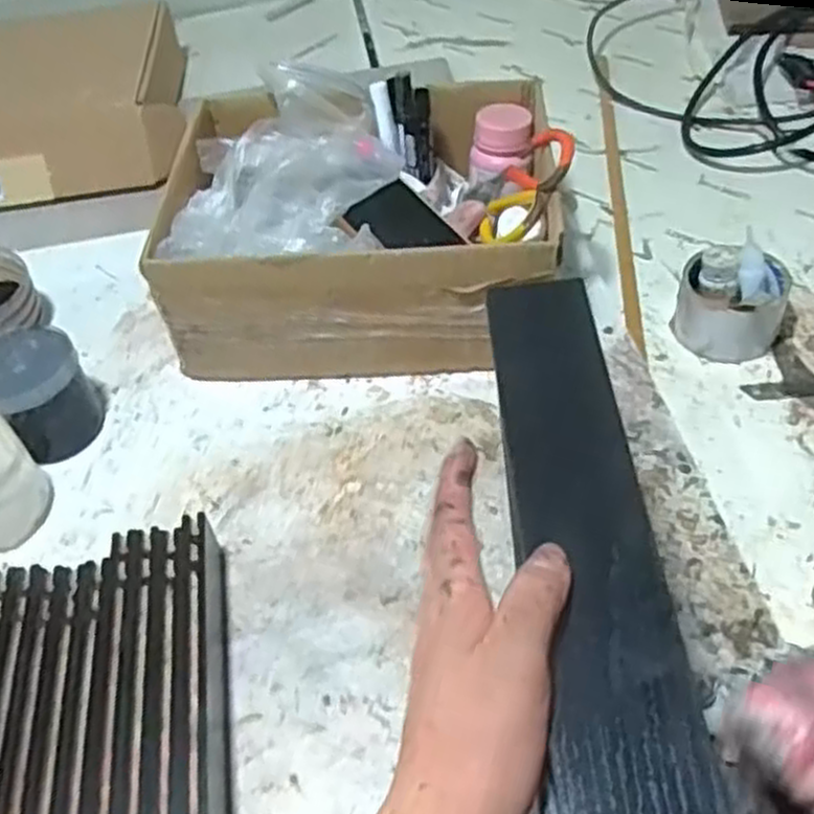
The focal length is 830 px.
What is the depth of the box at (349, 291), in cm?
71.8
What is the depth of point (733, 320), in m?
0.649
